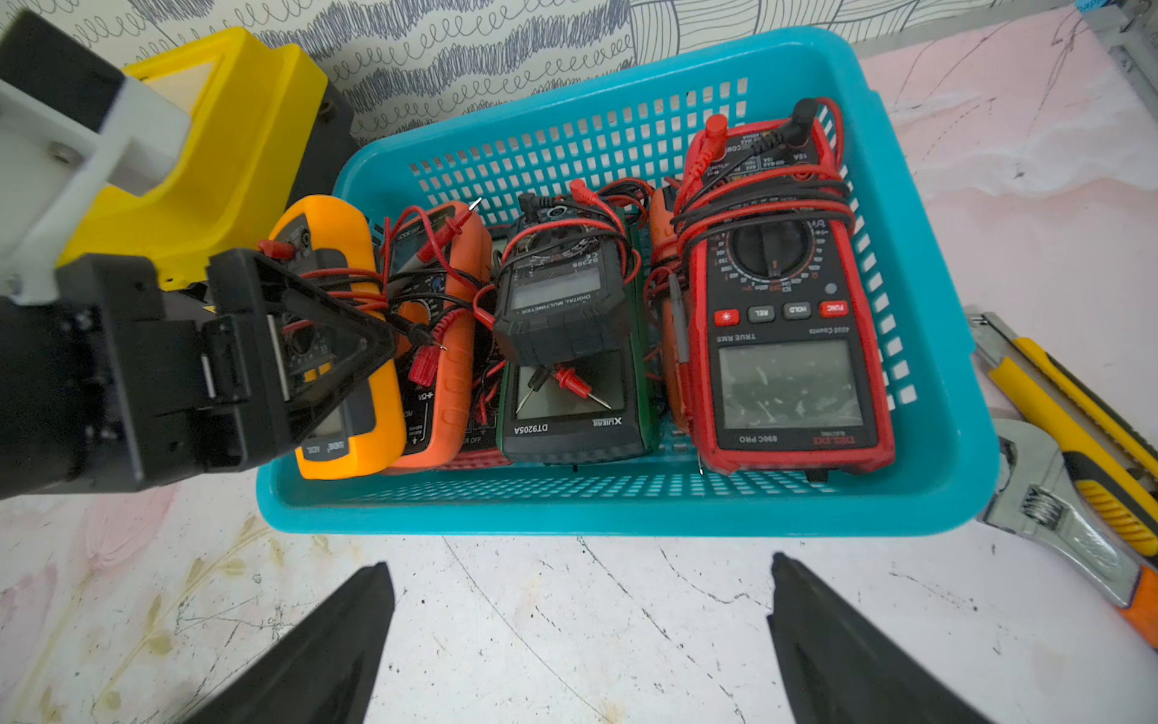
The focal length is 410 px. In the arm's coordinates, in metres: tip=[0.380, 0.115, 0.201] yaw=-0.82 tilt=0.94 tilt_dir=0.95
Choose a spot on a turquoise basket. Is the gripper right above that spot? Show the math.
Turquoise basket: pixel (627, 501)
Going straight down, the gripper lands at: (650, 574)
Offset right in the picture ~ 0.001 m
Offset up in the picture ~ 0.028 m
Picture right, in the arm's axes = (cos(yaw), sin(yaw)) = (cos(-0.82), sin(-0.82)) = (0.682, -0.731)
Picture up, in the arm's axes = (-sin(yaw), cos(yaw)) = (0.731, 0.682)
Move = offset right * picture right + offset up * picture up = 0.001 * (0.682, -0.731) + 0.028 * (0.731, 0.682) = (0.021, 0.018) m
Target = tip + move = (0.380, 0.115) + (0.021, 0.018) = (0.401, 0.133) m
Length of the move = sqrt(0.021**2 + 0.018**2) = 0.028 m
Lined up (within 0.02 m)? 0.028 >= 0.02, so no
